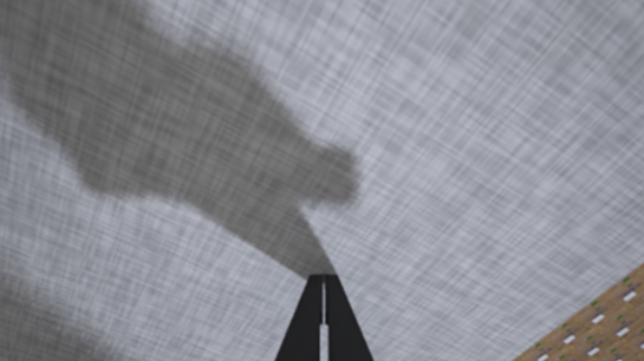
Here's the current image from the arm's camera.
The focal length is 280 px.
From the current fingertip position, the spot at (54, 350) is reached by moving 6 in to the left, 2 in down and 0 in forward.
